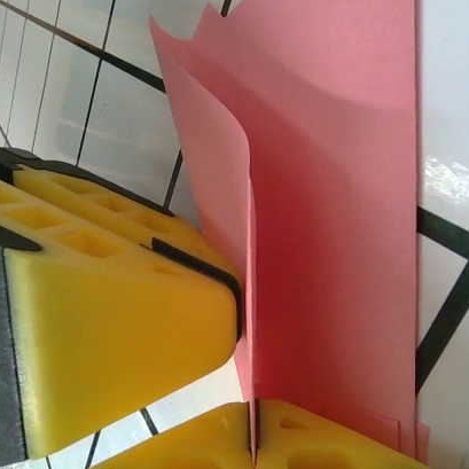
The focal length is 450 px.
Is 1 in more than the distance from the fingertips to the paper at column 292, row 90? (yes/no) No.
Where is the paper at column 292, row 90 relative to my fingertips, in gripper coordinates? Right by 0.3 in, then up by 2.4 in, then forward by 1.7 in.
